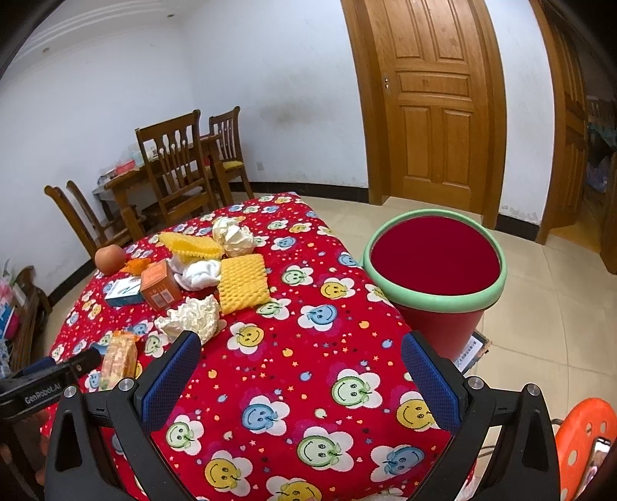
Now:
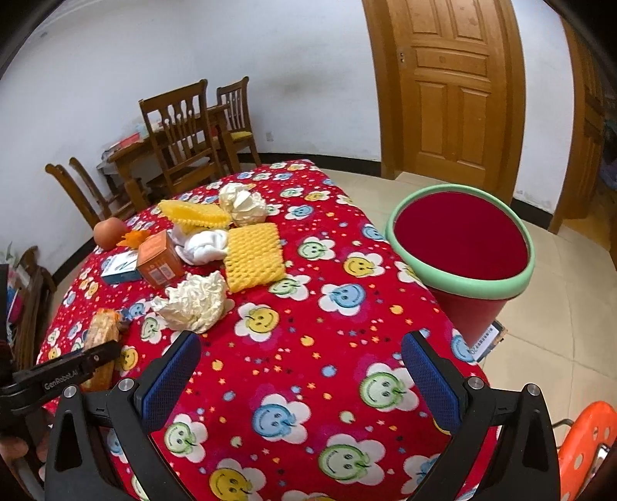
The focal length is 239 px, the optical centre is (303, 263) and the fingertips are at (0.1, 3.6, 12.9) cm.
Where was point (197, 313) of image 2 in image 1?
[195, 330]
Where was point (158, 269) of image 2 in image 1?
[160, 293]
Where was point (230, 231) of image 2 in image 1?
[222, 261]
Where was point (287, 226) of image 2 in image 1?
[272, 256]
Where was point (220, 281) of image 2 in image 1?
[214, 304]
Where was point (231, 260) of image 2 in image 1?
[223, 286]
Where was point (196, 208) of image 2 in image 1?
[192, 241]
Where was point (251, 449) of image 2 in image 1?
[240, 441]
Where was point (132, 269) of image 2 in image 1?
[135, 293]
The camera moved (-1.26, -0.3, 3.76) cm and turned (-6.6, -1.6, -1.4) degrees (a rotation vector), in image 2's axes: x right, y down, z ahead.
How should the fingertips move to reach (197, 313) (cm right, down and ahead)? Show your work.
Match in image 1: (195, 330)
Lens distortion: too large to triangulate
Depth ≈ 17.8 cm
Right of the camera ≈ -8.6 cm
Down from the camera ≈ 4.0 cm
Offset = (right, down, depth) − fingertips = (-8.6, 4.0, 17.8) − (0.1, 3.6, 12.9) = (-8.7, 0.4, 4.9) cm
Between the fingers? no
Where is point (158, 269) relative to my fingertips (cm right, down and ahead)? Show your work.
Match in image 1: (160, 293)
Lens distortion: too large to triangulate
Depth ≈ 23.5 cm
Right of the camera ≈ -16.3 cm
Down from the camera ≈ 0.6 cm
Offset = (right, down, depth) − fingertips = (-16.3, 0.6, 23.5) − (0.1, 3.6, 12.9) = (-16.4, -3.0, 10.6) cm
Between the fingers? no
